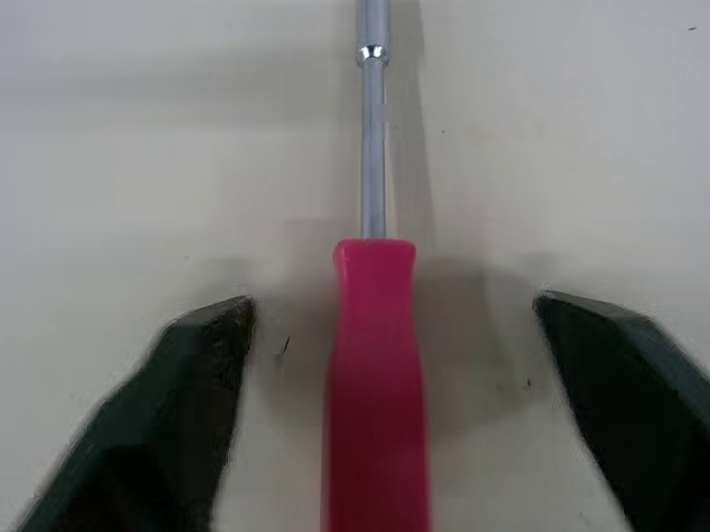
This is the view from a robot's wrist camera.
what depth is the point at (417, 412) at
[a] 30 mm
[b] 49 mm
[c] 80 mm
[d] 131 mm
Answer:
c
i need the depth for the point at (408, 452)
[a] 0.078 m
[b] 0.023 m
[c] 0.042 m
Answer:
a
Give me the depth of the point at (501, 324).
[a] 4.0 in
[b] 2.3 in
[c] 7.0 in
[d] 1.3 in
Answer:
a
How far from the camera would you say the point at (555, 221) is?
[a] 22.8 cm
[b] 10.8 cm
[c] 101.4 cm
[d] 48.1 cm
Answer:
b
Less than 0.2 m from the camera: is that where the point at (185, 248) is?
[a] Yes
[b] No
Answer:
a
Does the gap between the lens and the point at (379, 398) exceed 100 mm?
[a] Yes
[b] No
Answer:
b
